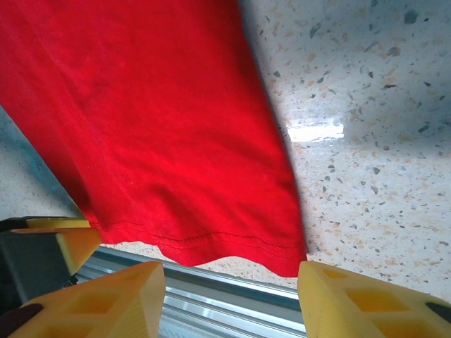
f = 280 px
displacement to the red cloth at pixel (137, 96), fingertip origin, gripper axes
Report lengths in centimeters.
left by 4.9, up by 4.4, forward by 7.8

